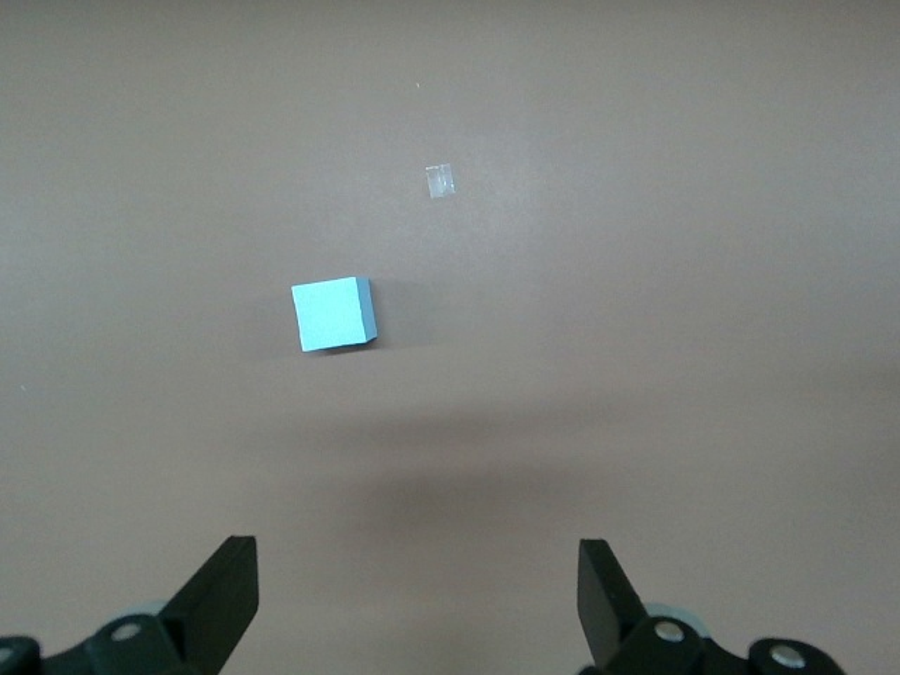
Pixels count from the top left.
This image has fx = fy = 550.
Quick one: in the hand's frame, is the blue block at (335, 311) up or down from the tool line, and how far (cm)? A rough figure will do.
up: 6
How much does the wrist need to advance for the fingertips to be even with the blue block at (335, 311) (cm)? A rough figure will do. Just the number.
34
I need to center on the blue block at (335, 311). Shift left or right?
left
